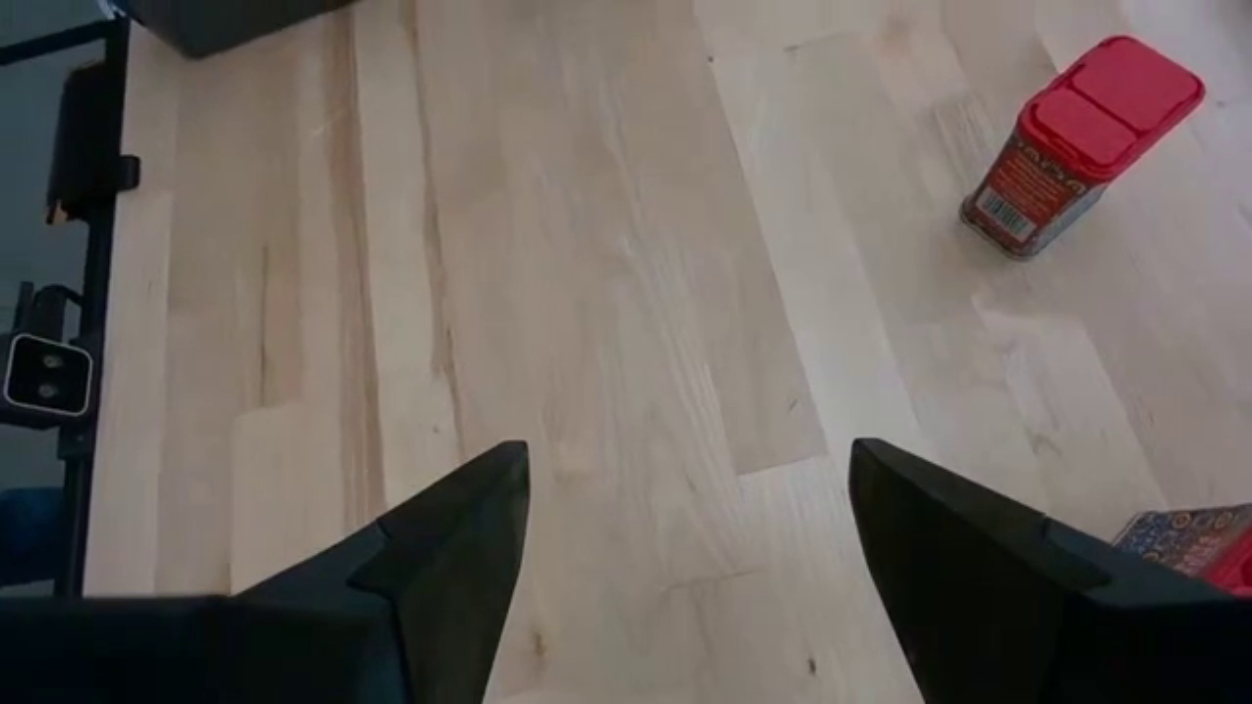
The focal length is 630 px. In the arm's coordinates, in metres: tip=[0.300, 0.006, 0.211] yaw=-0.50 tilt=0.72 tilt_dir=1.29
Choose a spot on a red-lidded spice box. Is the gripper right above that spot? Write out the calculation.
Red-lidded spice box: at (1123, 96)
Going straight down, the gripper lands at: (730, 535)
Error right in the picture ≈ 0.175 m
Error up in the picture ≈ 0.171 m
Picture right, in the arm's axes = (cos(yaw), sin(yaw)) = (cos(-0.50), sin(-0.50)) = (0.878, -0.479)
Picture up, in the arm's axes = (-sin(yaw), cos(yaw)) = (0.479, 0.878)
Move = error right × picture right + error up × picture up = 0.175 × (0.878, -0.479) + 0.171 × (0.479, 0.878) = (0.236, 0.066) m
Target = tip + move = (0.300, 0.006) + (0.236, 0.066) = (0.536, 0.072) m
Distance to move = √(0.236² + 0.066²) = 0.245 m
Lined up (within 0.02 m)? 0.245 ≥ 0.02, so no
